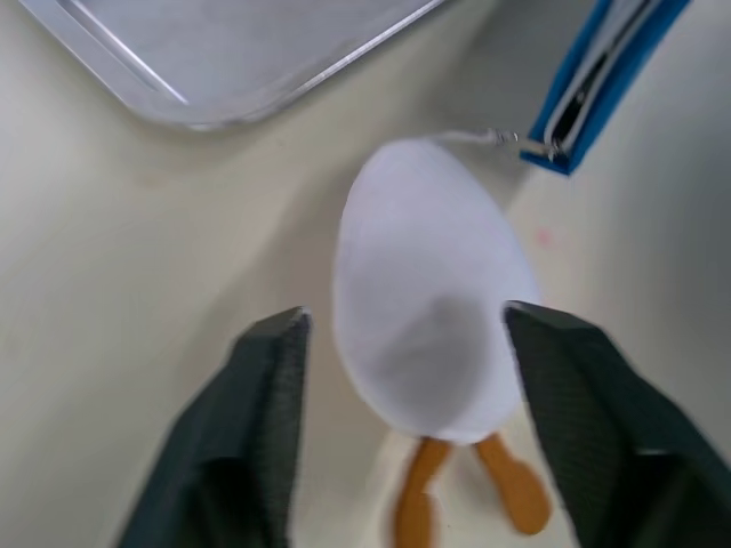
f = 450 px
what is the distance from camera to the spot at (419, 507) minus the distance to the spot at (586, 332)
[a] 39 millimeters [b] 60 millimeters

[b] 60 millimeters

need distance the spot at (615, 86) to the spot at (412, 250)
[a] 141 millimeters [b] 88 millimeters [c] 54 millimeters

[b] 88 millimeters

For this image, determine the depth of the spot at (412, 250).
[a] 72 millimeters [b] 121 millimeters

[b] 121 millimeters

